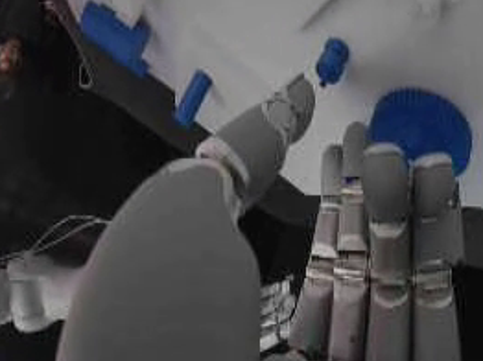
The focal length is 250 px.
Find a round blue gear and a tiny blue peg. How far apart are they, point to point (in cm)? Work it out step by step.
Round blue gear: at (419, 120), depth ≈ 10.8 cm
Tiny blue peg: at (330, 58), depth ≈ 11.1 cm
Offset across the image ≈ 5.0 cm
Depth offset = 11.1 - 10.8 = 0.3 cm
Straight-line distance = √(offset across the image² + depth offset²) = √(5.0² + 0.3²) = 5.0 cm
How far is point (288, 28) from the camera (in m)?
0.114
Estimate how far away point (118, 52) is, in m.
0.172
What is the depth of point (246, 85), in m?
0.175
